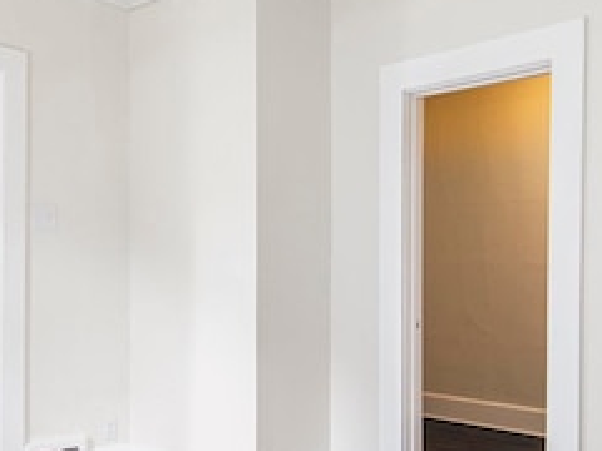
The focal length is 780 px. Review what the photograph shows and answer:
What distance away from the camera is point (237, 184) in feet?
12.7

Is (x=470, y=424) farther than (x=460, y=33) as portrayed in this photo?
Yes

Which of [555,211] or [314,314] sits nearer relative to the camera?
[555,211]

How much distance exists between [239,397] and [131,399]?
925 mm

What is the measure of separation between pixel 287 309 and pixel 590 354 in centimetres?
146

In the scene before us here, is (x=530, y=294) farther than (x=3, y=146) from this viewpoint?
Yes

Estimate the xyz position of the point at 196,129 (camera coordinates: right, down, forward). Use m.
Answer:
(-0.53, -0.48, 4.10)

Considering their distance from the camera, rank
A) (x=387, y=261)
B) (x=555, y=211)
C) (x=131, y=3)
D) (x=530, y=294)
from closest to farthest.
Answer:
1. (x=555, y=211)
2. (x=387, y=261)
3. (x=131, y=3)
4. (x=530, y=294)

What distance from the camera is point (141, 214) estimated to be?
4402 mm

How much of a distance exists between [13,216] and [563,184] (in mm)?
2646

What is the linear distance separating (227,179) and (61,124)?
1.02 metres

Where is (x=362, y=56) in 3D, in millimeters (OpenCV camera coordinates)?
(311, -830, 4035)

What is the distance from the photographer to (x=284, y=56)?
3.94 m

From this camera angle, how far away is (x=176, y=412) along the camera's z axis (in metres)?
4.10

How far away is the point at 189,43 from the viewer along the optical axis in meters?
4.19

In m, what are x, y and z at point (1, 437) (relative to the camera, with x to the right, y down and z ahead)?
(-1.51, 1.07, 3.86)

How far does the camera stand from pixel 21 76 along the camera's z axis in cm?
411

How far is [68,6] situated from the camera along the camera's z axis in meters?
4.35

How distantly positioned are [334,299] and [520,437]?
7.54ft

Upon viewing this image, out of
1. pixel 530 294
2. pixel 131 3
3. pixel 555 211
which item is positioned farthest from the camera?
pixel 530 294

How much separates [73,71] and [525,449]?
12.0ft

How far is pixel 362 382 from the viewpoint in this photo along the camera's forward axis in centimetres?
388

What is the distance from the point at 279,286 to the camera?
3.82 metres
